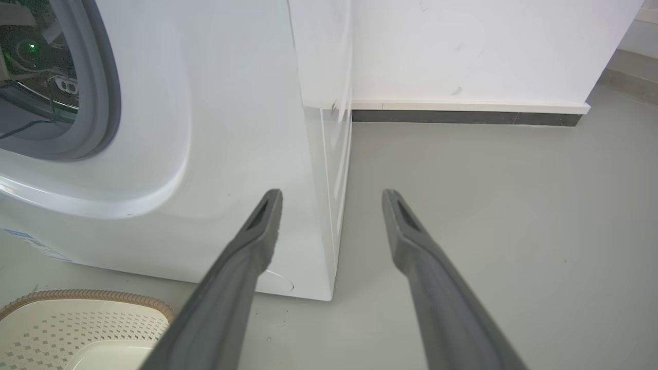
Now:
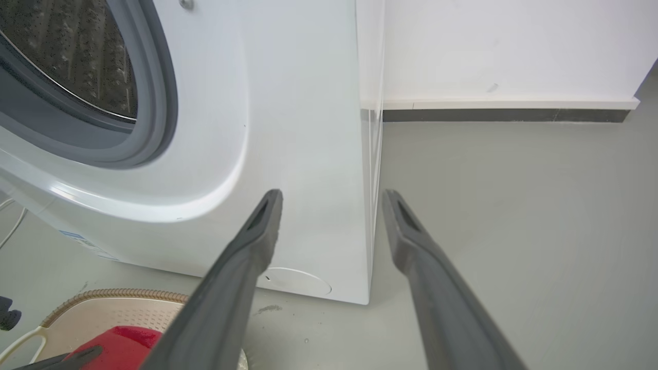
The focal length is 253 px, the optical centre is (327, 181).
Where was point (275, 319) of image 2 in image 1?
hidden
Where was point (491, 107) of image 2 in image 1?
[455, 110]
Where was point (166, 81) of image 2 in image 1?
[105, 70]
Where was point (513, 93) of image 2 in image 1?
[476, 97]
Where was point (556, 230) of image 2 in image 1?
[510, 228]
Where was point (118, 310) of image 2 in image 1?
[66, 313]
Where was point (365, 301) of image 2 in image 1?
[328, 298]
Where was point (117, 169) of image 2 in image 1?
[61, 163]
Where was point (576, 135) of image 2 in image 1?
[532, 138]
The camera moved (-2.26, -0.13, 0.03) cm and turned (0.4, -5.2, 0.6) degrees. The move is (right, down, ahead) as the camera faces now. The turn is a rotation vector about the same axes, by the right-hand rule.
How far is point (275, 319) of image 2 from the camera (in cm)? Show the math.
Same point in image 1: hidden, so can't triangulate
Depth ~ 44.9 cm
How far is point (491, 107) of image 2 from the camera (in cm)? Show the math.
Same point in image 1: (455, 110)
Lens distortion: small
Corrected for the turn = (455, 110) rotated by (-0.4, 5.2, -0.6) degrees = (484, 107)
Shift in x = 484 - 491 = -7 px, too small to triangulate
Depth ~ 72.7 cm
